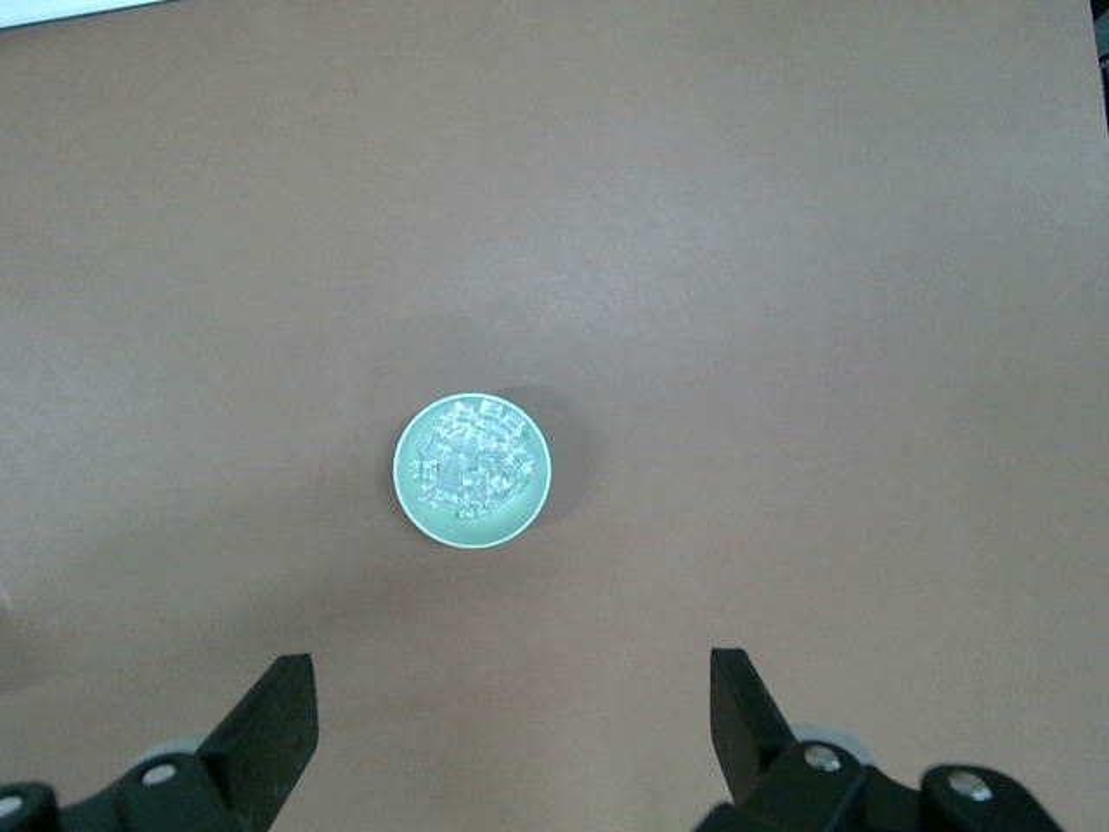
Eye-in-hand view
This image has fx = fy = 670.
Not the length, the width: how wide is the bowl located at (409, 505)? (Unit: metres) 0.14
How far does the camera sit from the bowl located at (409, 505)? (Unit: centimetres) 59
